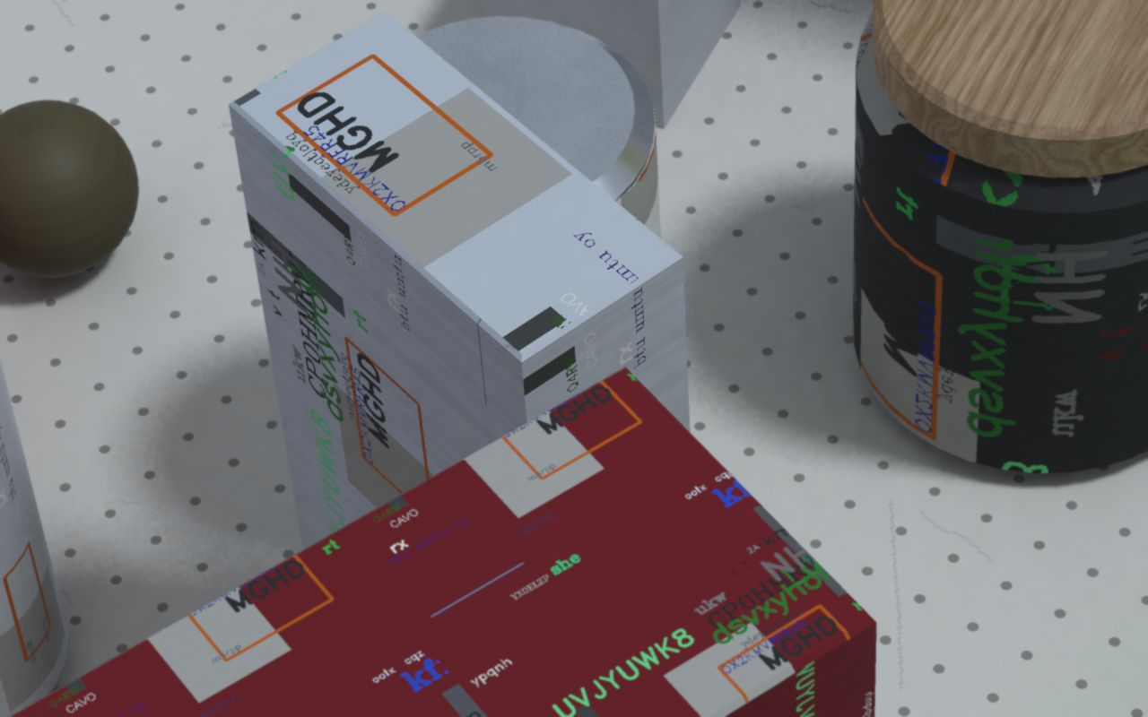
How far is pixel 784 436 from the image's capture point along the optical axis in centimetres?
85.1

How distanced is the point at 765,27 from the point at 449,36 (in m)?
0.190

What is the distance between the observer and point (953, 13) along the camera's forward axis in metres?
0.780

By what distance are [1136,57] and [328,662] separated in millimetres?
345

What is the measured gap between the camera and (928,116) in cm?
77.0

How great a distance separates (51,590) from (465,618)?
33.3 cm

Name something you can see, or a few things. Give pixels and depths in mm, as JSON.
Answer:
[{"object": "ball", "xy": [62, 188], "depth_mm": 865}]

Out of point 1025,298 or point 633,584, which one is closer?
point 633,584

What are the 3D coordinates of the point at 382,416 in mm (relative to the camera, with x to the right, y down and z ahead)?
(-36, 11, 695)

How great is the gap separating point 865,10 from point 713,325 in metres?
0.115

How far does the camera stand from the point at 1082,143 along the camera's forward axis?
75.7 cm

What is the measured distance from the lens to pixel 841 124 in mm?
917

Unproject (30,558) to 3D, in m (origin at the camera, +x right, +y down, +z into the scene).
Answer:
(-0.115, 0.043, 0.779)

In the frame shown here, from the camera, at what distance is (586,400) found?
19.81 inches

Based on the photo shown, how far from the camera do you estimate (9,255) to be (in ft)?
2.870

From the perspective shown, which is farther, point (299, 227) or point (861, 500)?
point (861, 500)

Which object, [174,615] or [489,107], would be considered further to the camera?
[174,615]

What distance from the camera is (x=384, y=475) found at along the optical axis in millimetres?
711
